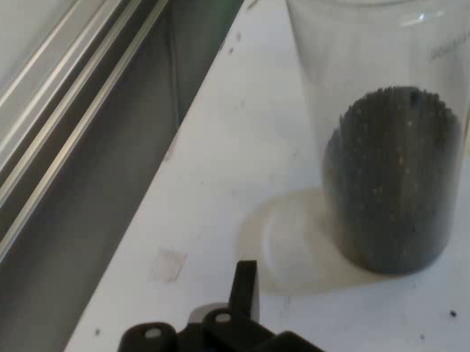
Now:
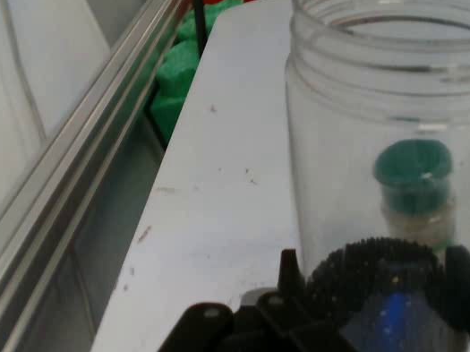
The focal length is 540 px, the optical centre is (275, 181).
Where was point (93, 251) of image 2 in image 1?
[185, 16]
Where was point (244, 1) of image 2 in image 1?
out of view
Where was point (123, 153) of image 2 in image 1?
out of view
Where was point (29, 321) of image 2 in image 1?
[131, 65]
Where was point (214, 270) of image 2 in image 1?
hidden
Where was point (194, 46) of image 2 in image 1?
out of view
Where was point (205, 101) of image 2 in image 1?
out of view
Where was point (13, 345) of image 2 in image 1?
[117, 83]
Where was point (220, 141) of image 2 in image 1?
out of view
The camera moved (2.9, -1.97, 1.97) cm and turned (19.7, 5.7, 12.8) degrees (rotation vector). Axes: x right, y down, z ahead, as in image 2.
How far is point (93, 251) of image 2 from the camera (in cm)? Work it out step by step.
In image 1: (185, 16)
Lens distortion: small
Without the rotation = (185, 16) rotated by (-19.7, -5.7, -12.8) degrees = (119, 233)
Shift in x = 119 - 93 = 26 px
Pixels from centre = 119 - 275 = -156 px
Depth = (focal length * move right - pixels from centre * move ahead) / shift = (540 * 2.9 - (-156) * 1.97) / 26 = (1566 - (-307.32)) / 26 = 1873.32 / 26 = 72.1 cm
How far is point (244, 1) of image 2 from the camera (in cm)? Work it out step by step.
In image 1: out of view, so can't triangulate
Depth by eye ~ 99.7 cm
